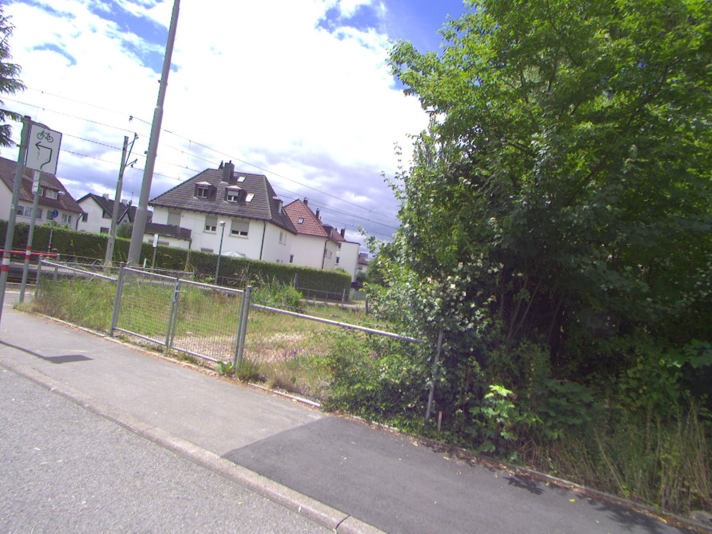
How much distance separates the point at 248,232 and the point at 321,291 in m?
10.7

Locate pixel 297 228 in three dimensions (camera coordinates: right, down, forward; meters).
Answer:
(-7.37, -4.64, 55.56)

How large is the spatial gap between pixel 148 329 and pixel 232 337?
5.25 ft

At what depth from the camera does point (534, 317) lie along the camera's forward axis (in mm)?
4952

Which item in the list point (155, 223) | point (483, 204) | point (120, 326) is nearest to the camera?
point (483, 204)

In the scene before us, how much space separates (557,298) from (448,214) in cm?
171

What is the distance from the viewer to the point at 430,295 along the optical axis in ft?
17.4

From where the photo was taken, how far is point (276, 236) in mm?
43436

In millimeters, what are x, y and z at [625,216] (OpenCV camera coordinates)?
(2746, -495, 4552)

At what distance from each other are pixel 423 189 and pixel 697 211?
268 cm

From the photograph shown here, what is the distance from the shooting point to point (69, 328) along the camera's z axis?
754 centimetres

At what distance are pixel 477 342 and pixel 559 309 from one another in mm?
2518

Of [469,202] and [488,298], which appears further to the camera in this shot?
[469,202]

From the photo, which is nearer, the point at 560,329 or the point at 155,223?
the point at 560,329

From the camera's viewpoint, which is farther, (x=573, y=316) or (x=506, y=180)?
(x=573, y=316)

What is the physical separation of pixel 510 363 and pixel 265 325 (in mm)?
7231

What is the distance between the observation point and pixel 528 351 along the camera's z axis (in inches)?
168

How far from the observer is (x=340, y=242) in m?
76.5

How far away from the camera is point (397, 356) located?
5.89 metres

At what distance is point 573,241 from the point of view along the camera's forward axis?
13.9 ft

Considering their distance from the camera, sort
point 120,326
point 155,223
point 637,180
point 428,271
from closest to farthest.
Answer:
point 637,180 → point 428,271 → point 120,326 → point 155,223

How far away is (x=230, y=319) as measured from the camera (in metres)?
10.9

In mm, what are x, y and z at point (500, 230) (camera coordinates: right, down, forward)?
(1303, -311, 3994)
